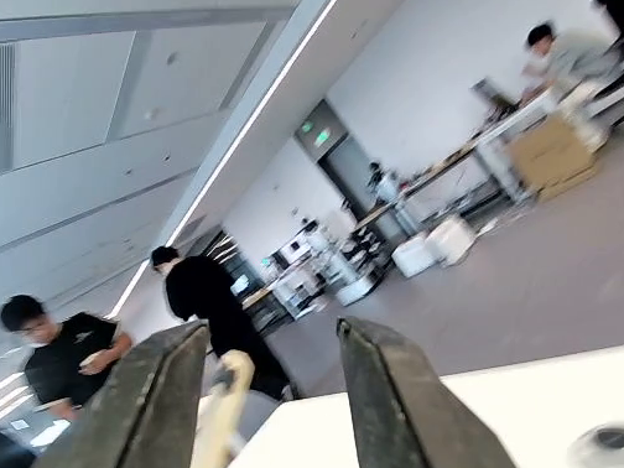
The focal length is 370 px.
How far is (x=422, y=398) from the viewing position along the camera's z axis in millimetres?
62

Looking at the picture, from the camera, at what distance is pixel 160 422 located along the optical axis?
61mm

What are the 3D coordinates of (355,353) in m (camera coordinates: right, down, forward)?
(0.010, 0.026, 0.080)

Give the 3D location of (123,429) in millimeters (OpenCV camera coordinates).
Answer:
(-30, 30, 54)

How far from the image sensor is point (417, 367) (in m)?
0.07

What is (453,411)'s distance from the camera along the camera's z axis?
2.37 inches

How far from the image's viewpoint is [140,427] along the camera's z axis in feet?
0.18

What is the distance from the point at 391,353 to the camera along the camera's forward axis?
0.07m

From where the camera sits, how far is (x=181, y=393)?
7.1cm

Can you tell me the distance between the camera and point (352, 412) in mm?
83

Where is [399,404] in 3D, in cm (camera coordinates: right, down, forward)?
(1.5, 2.8, 6.0)

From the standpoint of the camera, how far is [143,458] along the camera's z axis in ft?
0.18
